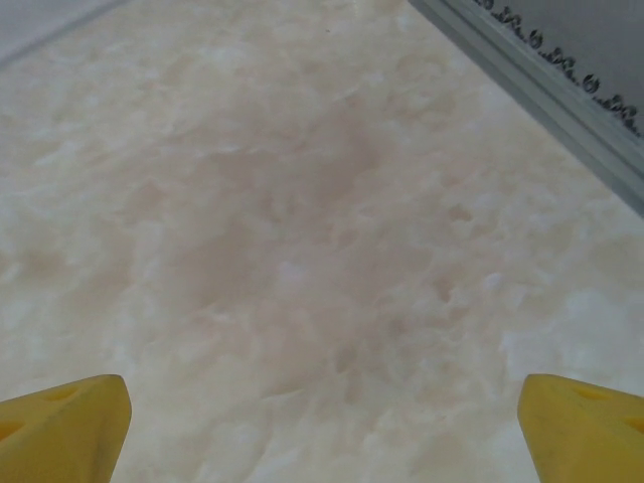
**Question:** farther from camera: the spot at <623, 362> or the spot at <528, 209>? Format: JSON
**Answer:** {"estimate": "spot at <528, 209>"}

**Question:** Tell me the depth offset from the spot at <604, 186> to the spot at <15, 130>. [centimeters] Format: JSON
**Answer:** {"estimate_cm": 10.0}

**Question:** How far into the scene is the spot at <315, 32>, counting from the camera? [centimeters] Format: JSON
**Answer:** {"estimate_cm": 31.6}

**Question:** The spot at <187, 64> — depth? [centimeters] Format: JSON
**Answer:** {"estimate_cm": 32.6}

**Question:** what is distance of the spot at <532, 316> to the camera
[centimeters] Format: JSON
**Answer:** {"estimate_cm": 21.1}

